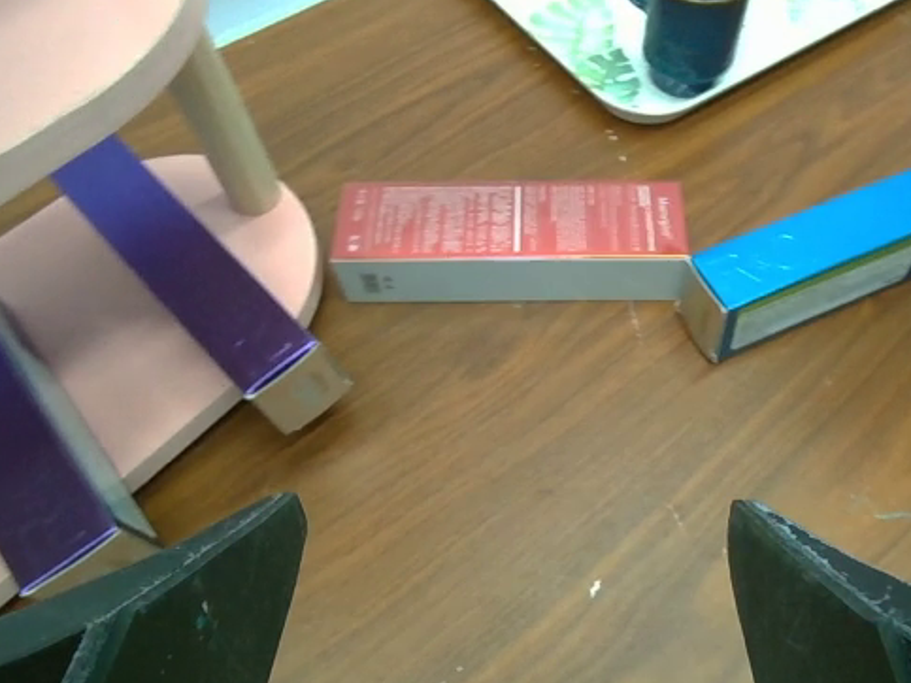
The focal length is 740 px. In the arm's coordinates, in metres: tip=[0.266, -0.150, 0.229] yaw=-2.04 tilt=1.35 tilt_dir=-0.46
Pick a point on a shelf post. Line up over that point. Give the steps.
Shelf post: pixel (231, 123)
Where the gripper would land: (544, 677)
Gap right in the picture ≈ -0.159 m
Gap up in the picture ≈ 0.251 m
Picture right, in the arm's axes = (cos(yaw), sin(yaw)) = (cos(-2.04), sin(-2.04)) = (-0.452, -0.892)
Picture up, in the arm's axes = (-sin(yaw), cos(yaw)) = (0.892, -0.452)
Move = gap right × picture right + gap up × picture up = -0.159 × (-0.452, -0.892) + 0.251 × (0.892, -0.452) = (0.296, 0.028) m
Target = tip + move = (0.266, -0.150) + (0.296, 0.028) = (0.562, -0.122) m
Distance to move = √(0.296² + 0.028²) = 0.297 m
Lined up before moving (within 0.02 m)? 0.297 ≥ 0.02, so no
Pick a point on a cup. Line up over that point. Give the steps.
Cup: pixel (696, 14)
Where the gripper would land: (544, 677)
Gap right in the picture ≈ 0.093 m
Gap up in the picture ≈ 0.361 m
Picture right, in the arm's axes = (cos(yaw), sin(yaw)) = (cos(-2.04), sin(-2.04)) = (-0.452, -0.892)
Picture up, in the arm's axes = (-sin(yaw), cos(yaw)) = (0.892, -0.452)
Move = gap right × picture right + gap up × picture up = 0.093 × (-0.452, -0.892) + 0.361 × (0.892, -0.452) = (0.280, -0.246) m
Target = tip + move = (0.266, -0.150) + (0.280, -0.246) = (0.546, -0.396) m
Distance to move = √(0.280² + (-0.246)²) = 0.373 m
Lined up before moving (within 0.02 m)? 0.373 ≥ 0.02, so no
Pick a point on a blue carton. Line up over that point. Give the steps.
Blue carton: pixel (842, 255)
Where the gripper would land: (544, 677)
Gap right in the picture ≈ 0.158 m
Gap up in the picture ≈ 0.201 m
Picture right, in the arm's axes = (cos(yaw), sin(yaw)) = (cos(-2.04), sin(-2.04)) = (-0.452, -0.892)
Picture up, in the arm's axes = (-sin(yaw), cos(yaw)) = (0.892, -0.452)
Move = gap right × picture right + gap up × picture up = 0.158 × (-0.452, -0.892) + 0.201 × (0.892, -0.452) = (0.108, -0.232) m
Target = tip + move = (0.266, -0.150) + (0.108, -0.232) = (0.374, -0.382) m
Distance to move = √(0.108² + (-0.232)²) = 0.256 m
Lined up before moving (within 0.02 m)? 0.256 ≥ 0.02, so no
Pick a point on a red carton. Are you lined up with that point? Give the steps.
Red carton: pixel (508, 242)
Where the gripper would land: (544, 677)
Gap right in the picture ≈ -0.019 m
Gap up in the picture ≈ 0.217 m
Picture right, in the arm's axes = (cos(yaw), sin(yaw)) = (cos(-2.04), sin(-2.04)) = (-0.452, -0.892)
Picture up, in the arm's axes = (-sin(yaw), cos(yaw)) = (0.892, -0.452)
Move = gap right × picture right + gap up × picture up = -0.019 × (-0.452, -0.892) + 0.217 × (0.892, -0.452) = (0.202, -0.081) m
Target = tip + move = (0.266, -0.150) + (0.202, -0.081) = (0.468, -0.231) m
Distance to move = √(0.202² + (-0.081)²) = 0.218 m
Lined up (within 0.02 m)? 0.218 ≥ 0.02, so no
